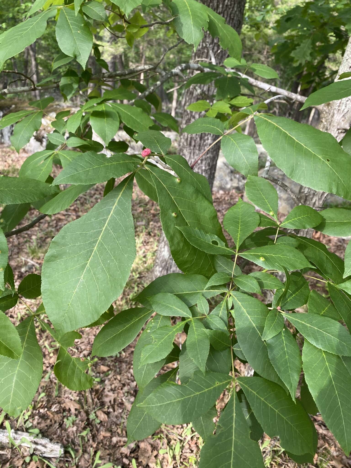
1. How wide is the green leaflet at x=89, y=261, so I know how far to open the claw?
0.066 m
2. Along the viewing direction, how far away is the green leaflet at x=89, y=261?
0.281 m
3. What is the distance between the green leaflet at x=89, y=261 and the thin twig at x=25, y=226, measured point to point?
0.231 m
